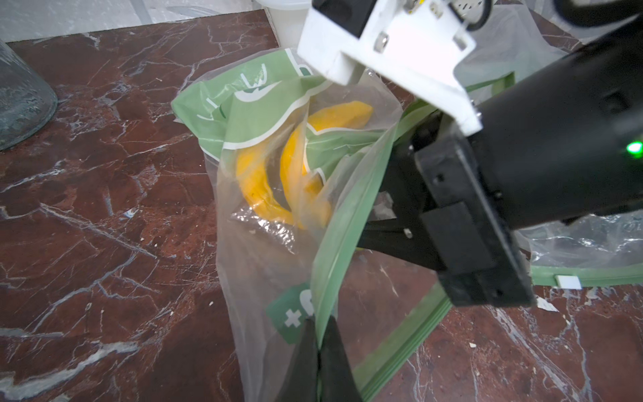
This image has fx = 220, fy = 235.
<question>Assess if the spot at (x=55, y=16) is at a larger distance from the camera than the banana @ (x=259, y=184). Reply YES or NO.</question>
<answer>YES</answer>
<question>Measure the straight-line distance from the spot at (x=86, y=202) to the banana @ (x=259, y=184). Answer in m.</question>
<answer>0.181 m</answer>
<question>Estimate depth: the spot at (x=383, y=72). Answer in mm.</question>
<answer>92 mm</answer>
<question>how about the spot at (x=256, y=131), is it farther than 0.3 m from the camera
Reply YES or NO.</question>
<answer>NO</answer>
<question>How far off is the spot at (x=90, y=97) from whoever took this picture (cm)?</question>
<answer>29.9 cm</answer>
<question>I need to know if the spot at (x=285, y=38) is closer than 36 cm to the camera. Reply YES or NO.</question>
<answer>YES</answer>
